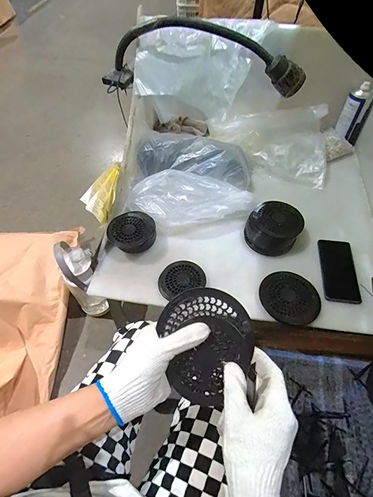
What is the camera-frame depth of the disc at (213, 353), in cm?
36.6
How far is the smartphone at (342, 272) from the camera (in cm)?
67.3
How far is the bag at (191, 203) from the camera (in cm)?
73.6
